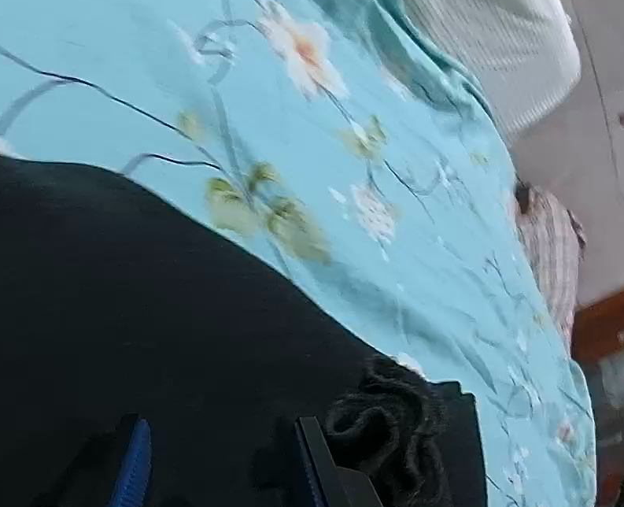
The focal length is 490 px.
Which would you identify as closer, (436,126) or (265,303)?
(265,303)

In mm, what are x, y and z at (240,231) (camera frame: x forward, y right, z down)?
(230, -34, -11)

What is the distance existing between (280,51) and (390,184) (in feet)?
0.475

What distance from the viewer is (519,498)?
0.367 meters

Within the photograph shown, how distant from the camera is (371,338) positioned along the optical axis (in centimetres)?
28.6

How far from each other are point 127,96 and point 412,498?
20.2 centimetres

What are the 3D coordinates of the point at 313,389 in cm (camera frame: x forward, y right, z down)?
(18.8, 0.1, 5.4)

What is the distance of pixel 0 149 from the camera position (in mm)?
141

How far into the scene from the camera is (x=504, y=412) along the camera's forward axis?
1.329 ft

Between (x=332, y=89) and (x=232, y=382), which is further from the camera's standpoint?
(x=332, y=89)

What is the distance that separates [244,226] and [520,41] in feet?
2.531

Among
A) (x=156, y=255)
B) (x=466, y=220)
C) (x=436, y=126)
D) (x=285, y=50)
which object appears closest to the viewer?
(x=156, y=255)

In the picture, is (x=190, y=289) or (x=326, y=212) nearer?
(x=190, y=289)

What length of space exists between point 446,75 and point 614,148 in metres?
1.205

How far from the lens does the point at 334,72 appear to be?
431 millimetres

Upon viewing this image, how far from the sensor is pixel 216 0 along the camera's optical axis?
1.057ft

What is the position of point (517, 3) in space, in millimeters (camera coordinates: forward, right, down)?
(683, 358, -415)

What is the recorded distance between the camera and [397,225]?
39.1cm

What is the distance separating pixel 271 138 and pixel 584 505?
563 mm

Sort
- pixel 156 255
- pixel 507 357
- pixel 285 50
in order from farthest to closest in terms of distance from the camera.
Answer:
1. pixel 507 357
2. pixel 285 50
3. pixel 156 255

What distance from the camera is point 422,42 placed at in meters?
0.641

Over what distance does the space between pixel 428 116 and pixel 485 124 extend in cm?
19.3

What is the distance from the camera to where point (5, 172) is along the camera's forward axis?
0.122 m
